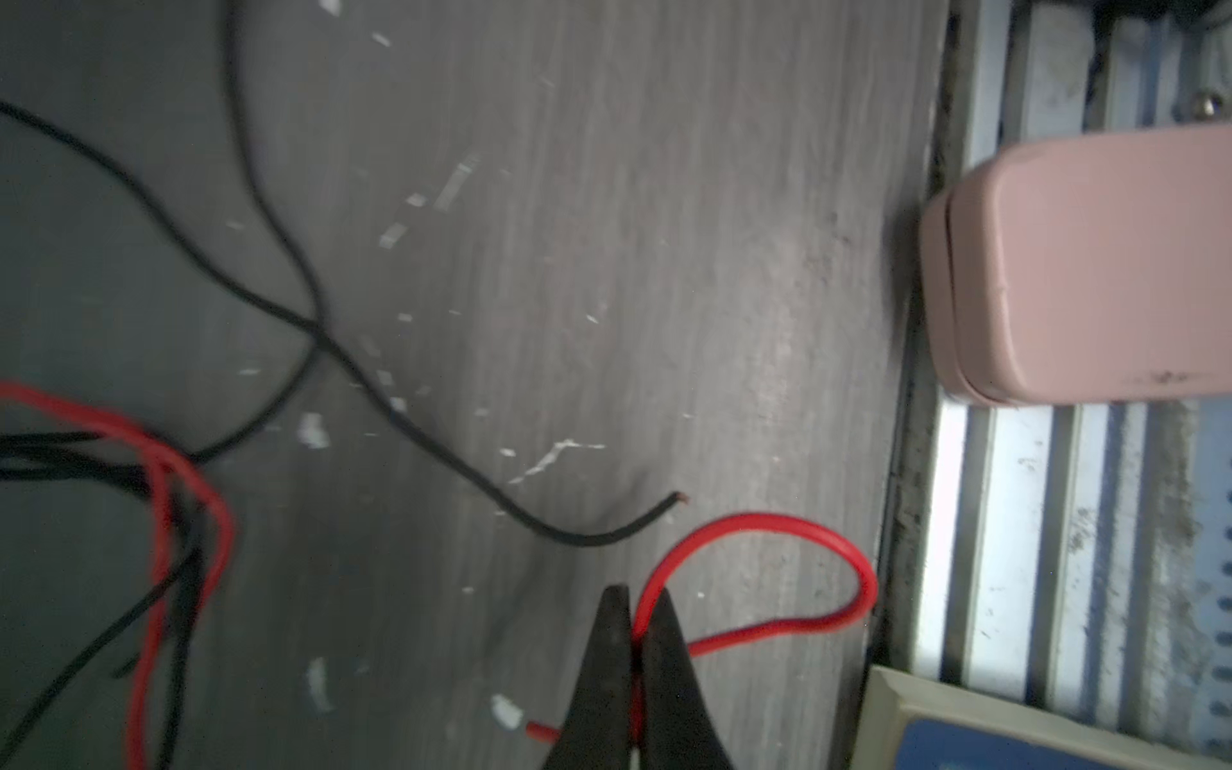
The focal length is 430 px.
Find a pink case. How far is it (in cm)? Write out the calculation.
Position in the image: (1075, 247)
Endpoints: (1074, 139), (1086, 401)
Span in pixels = sqrt((1086 - 1074)^2 + (401 - 139)^2) = 262 px
Physical span: about 6.8 cm
Depth = focal length * physical span / span in pixels = 430 * 6.8 / 262 = 11.2 cm
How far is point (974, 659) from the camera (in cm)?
14.3
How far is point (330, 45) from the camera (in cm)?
14.1
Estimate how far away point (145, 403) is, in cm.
13.5
